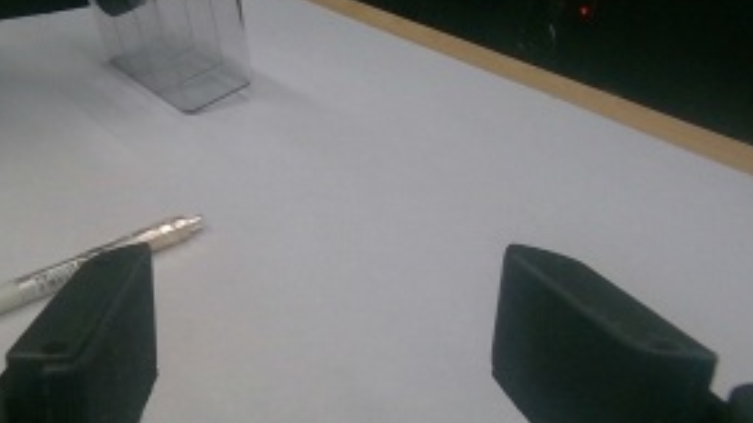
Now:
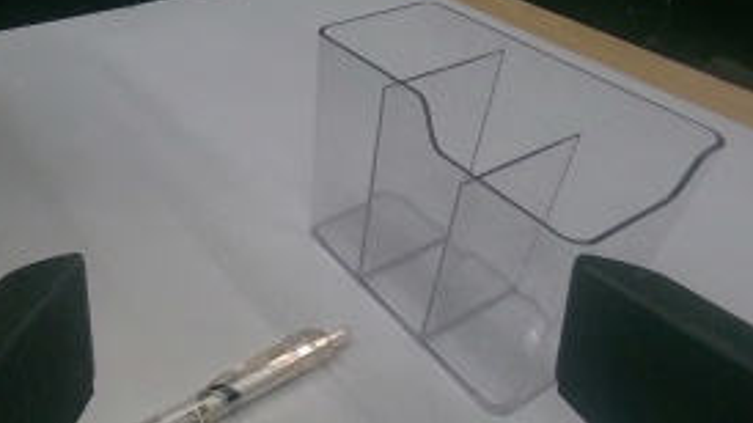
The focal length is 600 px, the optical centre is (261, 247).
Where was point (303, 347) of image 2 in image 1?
[165, 226]
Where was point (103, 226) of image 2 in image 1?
[10, 162]
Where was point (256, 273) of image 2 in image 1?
[137, 188]
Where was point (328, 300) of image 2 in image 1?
[193, 203]
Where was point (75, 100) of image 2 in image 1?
out of view
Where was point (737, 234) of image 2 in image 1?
[521, 157]
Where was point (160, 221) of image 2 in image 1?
[60, 157]
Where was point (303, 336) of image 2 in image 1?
[166, 220]
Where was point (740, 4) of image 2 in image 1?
[614, 41]
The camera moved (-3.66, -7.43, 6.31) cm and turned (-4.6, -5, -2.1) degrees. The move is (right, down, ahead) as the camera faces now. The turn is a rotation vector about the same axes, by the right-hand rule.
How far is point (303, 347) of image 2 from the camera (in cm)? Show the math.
In image 1: (165, 226)
Lens distortion: small
With the camera's turn undone = (165, 226) rotated by (4.6, 5, 2.1) degrees = (219, 175)
Shift in y = 175 - 347 = -172 px
Pixels from centre = 175 - 247 = -72 px
Depth = (focal length * move down - pixels from centre * move ahead) / shift = (600 * (-7.43) - (-72) * 6.31) / (-172) = (-4458 - (-454.32)) / (-172) = -4003.68 / (-172) = 23.3 cm
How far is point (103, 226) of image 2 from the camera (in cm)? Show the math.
In image 1: (10, 162)
Lens distortion: small
With the camera's turn undone = (10, 162) rotated by (4.6, 5, 2.1) degrees = (70, 108)
Shift in y = 108 - 226 = -118 px
Pixels from centre = 108 - 247 = -139 px
Depth = (focal length * move down - pixels from centre * move ahead) / shift = (600 * (-7.43) - (-139) * 6.31) / (-118) = (-4458 - (-877.09)) / (-118) = -3580.91 / (-118) = 30.3 cm
